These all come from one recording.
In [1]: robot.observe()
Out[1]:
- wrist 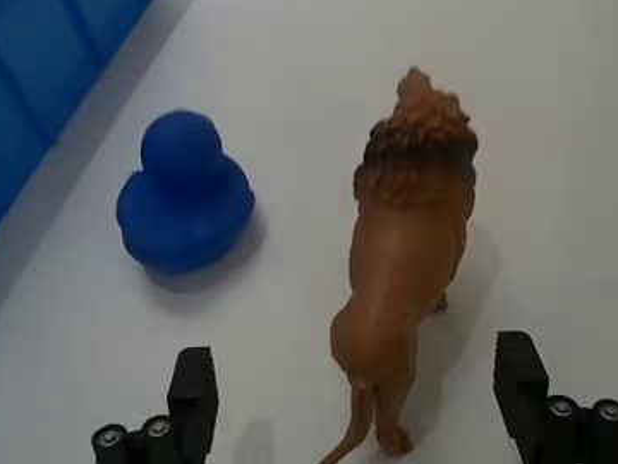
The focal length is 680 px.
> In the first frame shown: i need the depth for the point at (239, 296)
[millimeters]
230 mm
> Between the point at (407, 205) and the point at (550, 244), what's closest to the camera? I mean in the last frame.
the point at (407, 205)
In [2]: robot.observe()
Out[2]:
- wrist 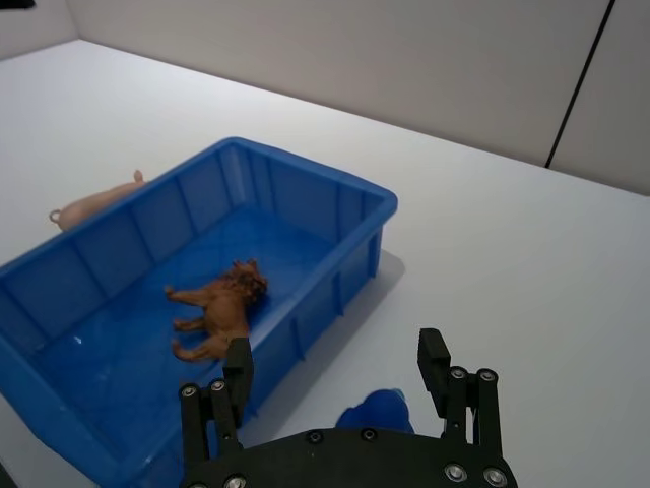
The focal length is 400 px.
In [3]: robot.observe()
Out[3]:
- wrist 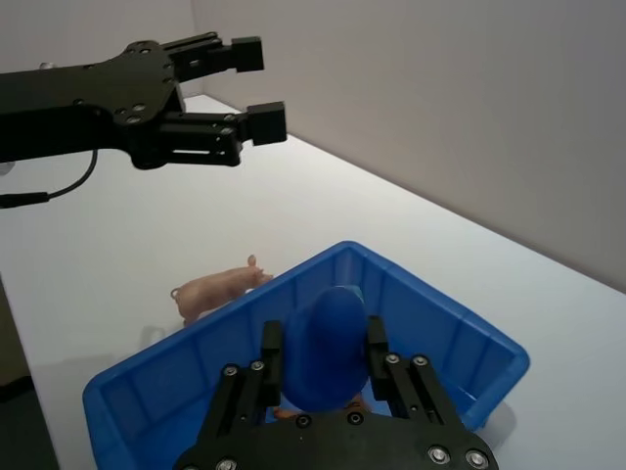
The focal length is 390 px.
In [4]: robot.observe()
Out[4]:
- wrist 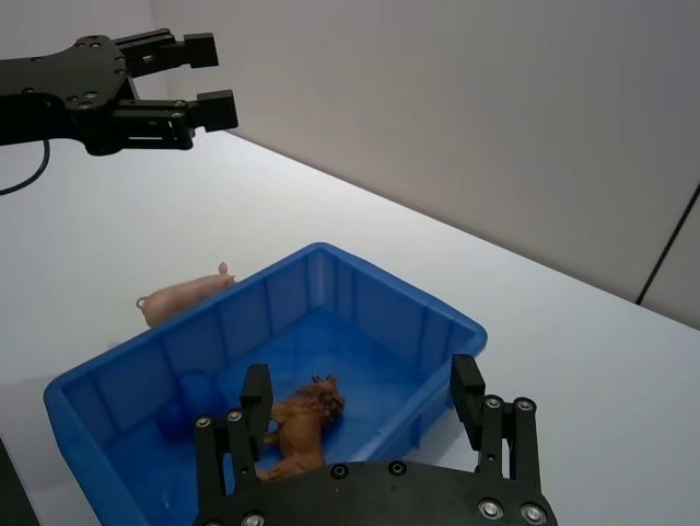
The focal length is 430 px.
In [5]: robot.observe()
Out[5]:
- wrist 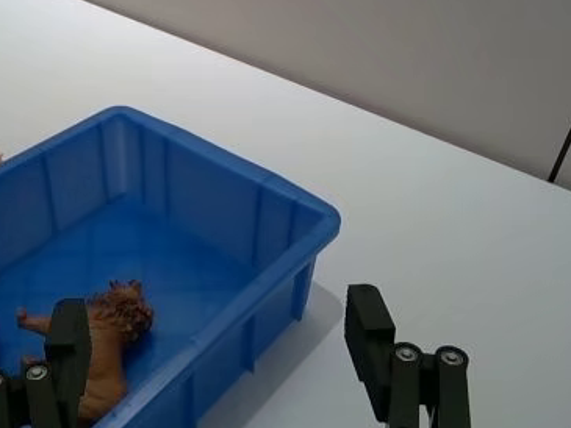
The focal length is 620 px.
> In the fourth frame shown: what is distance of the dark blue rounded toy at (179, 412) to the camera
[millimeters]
304 mm
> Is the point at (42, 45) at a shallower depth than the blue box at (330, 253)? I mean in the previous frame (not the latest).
no
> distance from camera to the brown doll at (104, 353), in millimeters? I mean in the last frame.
309 mm
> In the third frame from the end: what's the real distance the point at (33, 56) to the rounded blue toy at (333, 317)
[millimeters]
856 mm
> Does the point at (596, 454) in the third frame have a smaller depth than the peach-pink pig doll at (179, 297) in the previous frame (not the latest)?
yes
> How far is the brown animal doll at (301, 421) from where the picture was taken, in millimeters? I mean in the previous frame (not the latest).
295 mm
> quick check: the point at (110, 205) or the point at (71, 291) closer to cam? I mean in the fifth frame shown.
the point at (71, 291)
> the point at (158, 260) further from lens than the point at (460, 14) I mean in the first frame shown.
no
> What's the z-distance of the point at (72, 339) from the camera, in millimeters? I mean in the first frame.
227 mm
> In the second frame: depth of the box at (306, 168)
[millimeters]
333 mm
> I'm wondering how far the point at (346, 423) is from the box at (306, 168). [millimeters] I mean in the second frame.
199 mm
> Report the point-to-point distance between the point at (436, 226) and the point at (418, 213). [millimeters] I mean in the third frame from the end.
36 mm
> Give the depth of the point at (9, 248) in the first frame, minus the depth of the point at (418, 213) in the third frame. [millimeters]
-286 mm
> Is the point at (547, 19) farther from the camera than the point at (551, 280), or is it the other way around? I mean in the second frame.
the point at (547, 19)
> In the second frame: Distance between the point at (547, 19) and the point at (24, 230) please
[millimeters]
557 mm
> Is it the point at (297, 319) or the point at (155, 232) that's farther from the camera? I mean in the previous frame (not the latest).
the point at (155, 232)
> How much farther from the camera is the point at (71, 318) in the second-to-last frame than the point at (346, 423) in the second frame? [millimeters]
201 mm
